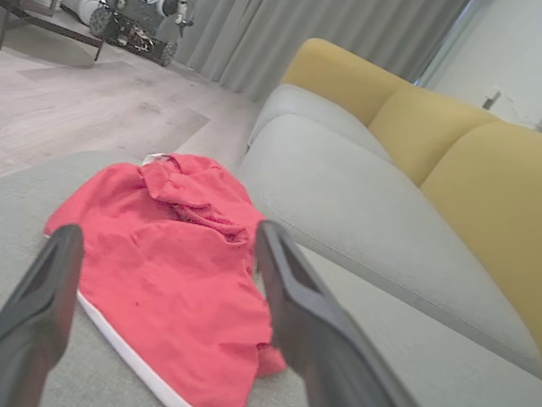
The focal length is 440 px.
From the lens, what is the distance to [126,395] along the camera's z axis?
238 mm

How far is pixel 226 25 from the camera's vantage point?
3.679 meters

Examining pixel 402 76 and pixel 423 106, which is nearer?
pixel 423 106

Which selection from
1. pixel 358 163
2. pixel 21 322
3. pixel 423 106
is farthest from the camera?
pixel 423 106

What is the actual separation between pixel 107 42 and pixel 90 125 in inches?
72.28

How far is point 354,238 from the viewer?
30.45 inches

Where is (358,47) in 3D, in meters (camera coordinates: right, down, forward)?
(0.678, -1.249, 3.719)

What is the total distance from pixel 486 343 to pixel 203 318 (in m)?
0.610

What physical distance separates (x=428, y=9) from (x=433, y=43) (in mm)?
256

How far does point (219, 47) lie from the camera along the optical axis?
12.271 feet

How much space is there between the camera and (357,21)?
3.664 meters

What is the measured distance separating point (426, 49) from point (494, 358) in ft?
11.671

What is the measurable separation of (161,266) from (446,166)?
150.9 cm

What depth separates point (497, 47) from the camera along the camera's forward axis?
269.4cm

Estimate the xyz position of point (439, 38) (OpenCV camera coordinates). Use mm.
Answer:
(1260, -1264, 3693)

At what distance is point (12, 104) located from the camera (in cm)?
132.9

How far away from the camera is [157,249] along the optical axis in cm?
34.4

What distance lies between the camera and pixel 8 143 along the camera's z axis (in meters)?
1.105

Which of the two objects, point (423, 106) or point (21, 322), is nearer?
point (21, 322)

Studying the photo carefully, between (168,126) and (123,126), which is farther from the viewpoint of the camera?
(168,126)

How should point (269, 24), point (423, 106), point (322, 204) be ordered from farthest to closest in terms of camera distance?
point (269, 24), point (423, 106), point (322, 204)

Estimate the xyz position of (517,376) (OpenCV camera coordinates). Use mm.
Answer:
(265, 191, 547)

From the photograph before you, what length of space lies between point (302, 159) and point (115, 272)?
2.623 feet
